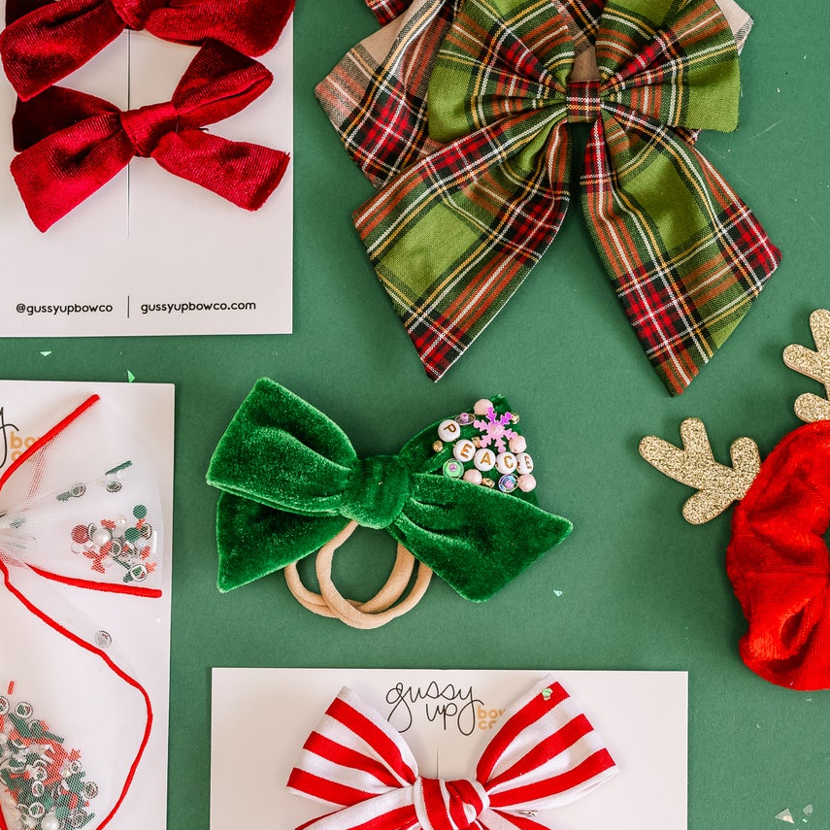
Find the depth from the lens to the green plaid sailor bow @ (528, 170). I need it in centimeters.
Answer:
Approx. 45.6cm.
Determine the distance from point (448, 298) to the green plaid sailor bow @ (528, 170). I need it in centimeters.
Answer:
Approx. 4.8cm.
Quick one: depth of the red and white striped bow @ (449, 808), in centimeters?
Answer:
Approx. 44.8cm.
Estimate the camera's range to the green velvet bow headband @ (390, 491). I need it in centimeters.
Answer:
Approx. 44.6cm.
